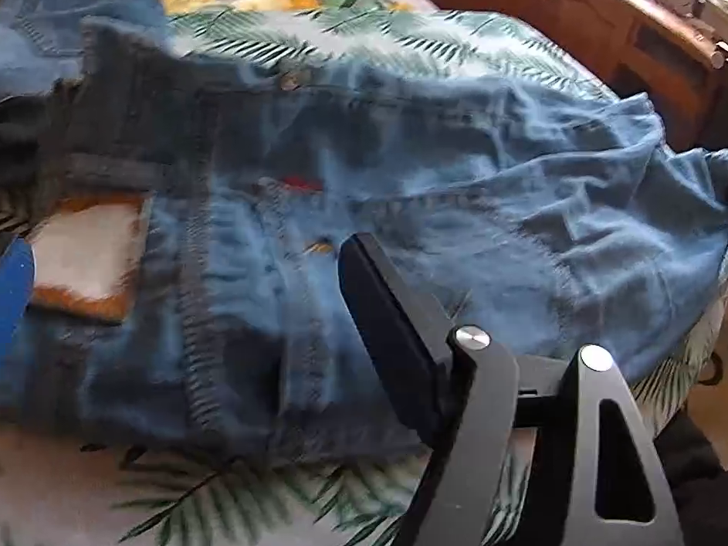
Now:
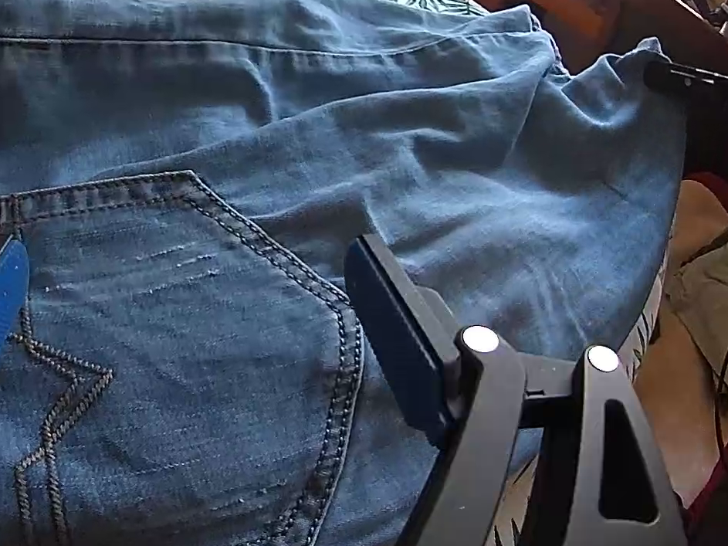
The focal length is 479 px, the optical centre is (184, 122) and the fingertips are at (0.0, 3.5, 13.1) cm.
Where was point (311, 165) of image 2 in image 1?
[533, 194]
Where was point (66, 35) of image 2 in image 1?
[407, 100]
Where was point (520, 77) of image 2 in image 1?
[640, 148]
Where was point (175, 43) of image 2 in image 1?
[457, 112]
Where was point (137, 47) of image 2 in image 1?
[439, 112]
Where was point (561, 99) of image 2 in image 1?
[666, 166]
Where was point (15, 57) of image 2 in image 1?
[376, 109]
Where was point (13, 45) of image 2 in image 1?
[378, 102]
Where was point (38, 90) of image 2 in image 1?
[386, 133]
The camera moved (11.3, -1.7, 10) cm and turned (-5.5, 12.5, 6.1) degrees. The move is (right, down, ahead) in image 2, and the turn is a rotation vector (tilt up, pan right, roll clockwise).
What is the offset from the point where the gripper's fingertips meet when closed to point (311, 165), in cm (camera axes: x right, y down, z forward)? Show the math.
Same point in image 1: (533, 194)
Lens distortion: too large to triangulate
Depth ≈ 18.1 cm
Right of the camera = (x − centre x) × depth / focal length = (311 − 184) × 18.1 / 479 = 4.8 cm
Down from the camera = (y − centre y) × depth / focal length = (165 − 122) × 18.1 / 479 = 1.6 cm
Offset = (right, down, depth) − fingertips = (4.8, 1.6, 18.1) − (0.0, 3.5, 13.1) = (4.8, -1.9, 5.0) cm
Is that point where the fingertips would close? no
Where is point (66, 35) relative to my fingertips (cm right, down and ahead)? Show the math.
Same point in image 1: (407, 100)
Lens distortion: too large to triangulate
Depth ≈ 18.1 cm
Right of the camera ≈ -4.6 cm
Down from the camera ≈ -3.4 cm
Offset = (right, down, depth) − fingertips = (-4.6, -3.4, 18.1) − (0.0, 3.5, 13.1) = (-4.6, -6.9, 5.0) cm
Is that point where the fingertips would close? no
